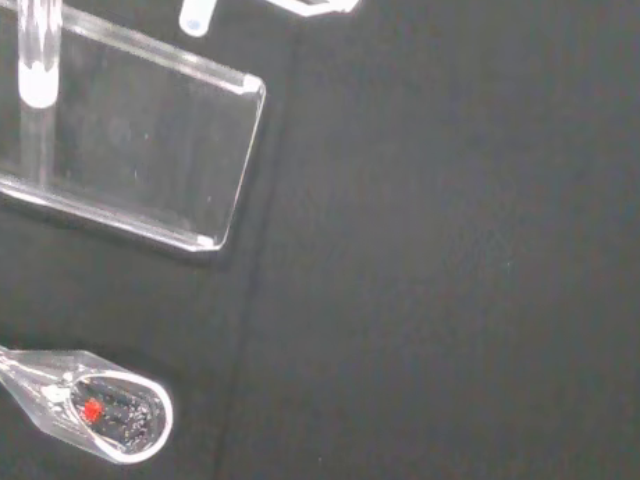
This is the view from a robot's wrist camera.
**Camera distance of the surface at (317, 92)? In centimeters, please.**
45.9 cm

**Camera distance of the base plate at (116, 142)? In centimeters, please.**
41.1 cm

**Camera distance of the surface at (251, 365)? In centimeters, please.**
39.8 cm

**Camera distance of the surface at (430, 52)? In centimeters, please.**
49.3 cm

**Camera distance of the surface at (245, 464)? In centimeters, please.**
38.2 cm

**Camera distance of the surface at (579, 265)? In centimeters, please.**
47.8 cm

